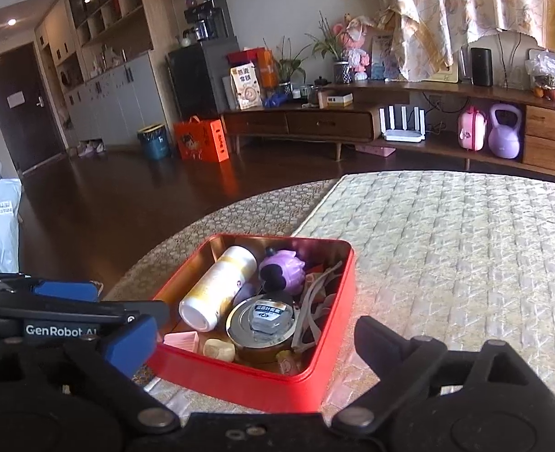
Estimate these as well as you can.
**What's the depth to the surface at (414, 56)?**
I'd estimate 5 ft.

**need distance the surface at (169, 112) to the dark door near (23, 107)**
Roughly 11 ft.

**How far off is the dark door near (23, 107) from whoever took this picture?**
Looks like 13 ft.

